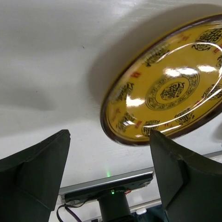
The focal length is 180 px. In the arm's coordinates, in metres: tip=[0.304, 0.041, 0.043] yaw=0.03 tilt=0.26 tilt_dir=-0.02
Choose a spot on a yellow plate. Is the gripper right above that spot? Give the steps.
Yellow plate: at (179, 87)
Spot straight below the gripper: (104, 118)
Error right in the picture ≈ 0.074 m
Error up in the picture ≈ 0.010 m
Picture right, in the arm's axes = (cos(yaw), sin(yaw)) = (cos(0.03), sin(0.03)) = (1.000, 0.030)
Picture up, in the arm's axes = (-sin(yaw), cos(yaw)) = (-0.030, 1.000)
Move = error right × picture right + error up × picture up = 0.074 × (1.000, 0.030) + 0.010 × (-0.030, 1.000) = (0.074, 0.012) m
Goal = tip + move = (0.304, 0.041) + (0.074, 0.012) = (0.378, 0.053) m
Length of the move = √(0.074² + 0.012²) = 0.075 m
Lined up (within 0.02 m)? 0.075 ≥ 0.02, so no
